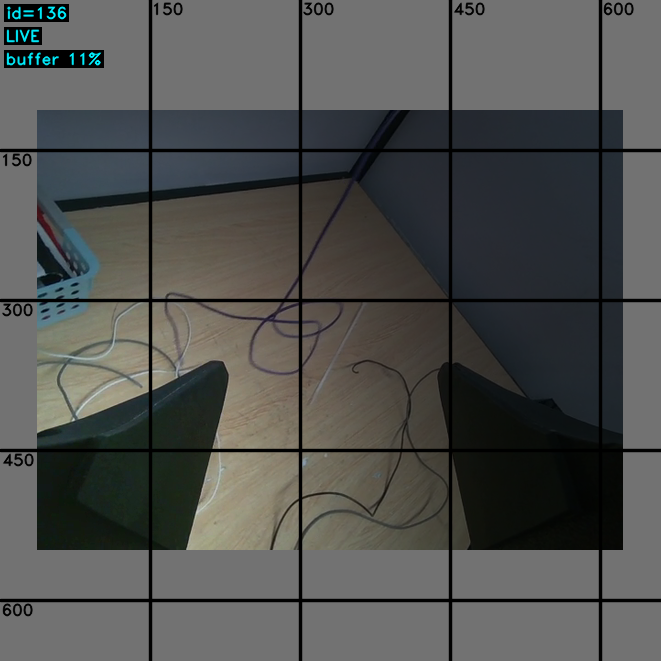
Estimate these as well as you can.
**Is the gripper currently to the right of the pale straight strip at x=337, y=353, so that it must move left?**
No

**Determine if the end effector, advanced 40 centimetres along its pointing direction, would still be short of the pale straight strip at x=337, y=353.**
No

